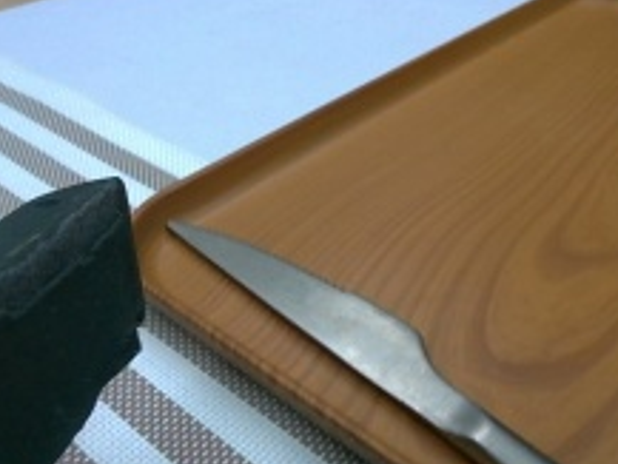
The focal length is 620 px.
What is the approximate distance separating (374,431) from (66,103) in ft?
0.782

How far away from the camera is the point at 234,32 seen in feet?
1.265

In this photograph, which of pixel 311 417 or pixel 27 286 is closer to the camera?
pixel 27 286

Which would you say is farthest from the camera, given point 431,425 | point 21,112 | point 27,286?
point 21,112

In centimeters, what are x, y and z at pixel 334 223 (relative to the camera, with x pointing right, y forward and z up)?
(1.0, 21.9, 0.3)

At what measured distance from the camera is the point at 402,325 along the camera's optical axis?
175 mm

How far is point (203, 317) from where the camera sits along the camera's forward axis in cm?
17.4

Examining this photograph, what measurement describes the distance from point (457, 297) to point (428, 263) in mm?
18

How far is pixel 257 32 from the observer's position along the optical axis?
0.384 metres

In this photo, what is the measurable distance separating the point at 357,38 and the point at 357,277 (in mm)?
219

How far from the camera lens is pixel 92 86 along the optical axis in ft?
1.086

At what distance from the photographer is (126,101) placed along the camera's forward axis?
316 millimetres

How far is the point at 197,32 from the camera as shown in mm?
387

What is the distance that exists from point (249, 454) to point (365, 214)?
9.7 centimetres

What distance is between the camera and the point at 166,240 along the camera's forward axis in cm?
21.4

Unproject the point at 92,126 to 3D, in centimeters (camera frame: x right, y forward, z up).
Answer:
(-9.6, 29.6, 4.8)

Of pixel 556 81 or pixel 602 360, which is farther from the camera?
pixel 556 81

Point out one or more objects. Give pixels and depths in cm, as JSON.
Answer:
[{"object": "blade", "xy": [291, 297], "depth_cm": 18.8}]
